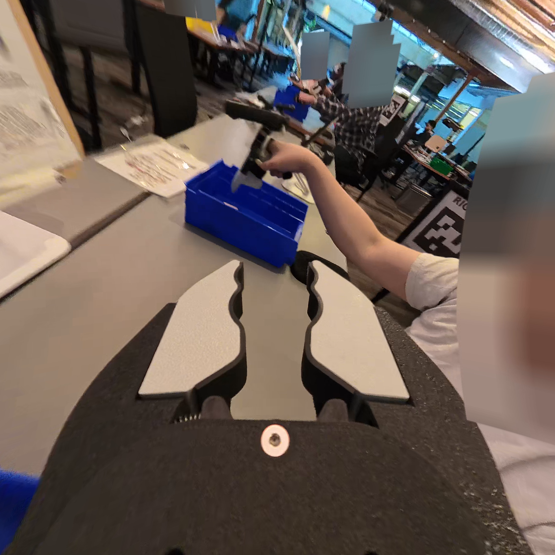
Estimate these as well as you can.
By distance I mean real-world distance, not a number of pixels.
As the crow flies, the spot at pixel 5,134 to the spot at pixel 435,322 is 26.0in.
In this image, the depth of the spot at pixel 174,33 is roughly 41.5in.
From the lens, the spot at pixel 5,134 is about 10.3in away.
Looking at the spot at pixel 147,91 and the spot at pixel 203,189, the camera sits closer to the spot at pixel 203,189.
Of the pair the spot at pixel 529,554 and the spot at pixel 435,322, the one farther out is the spot at pixel 435,322.
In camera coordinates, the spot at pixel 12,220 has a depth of 15.4in.
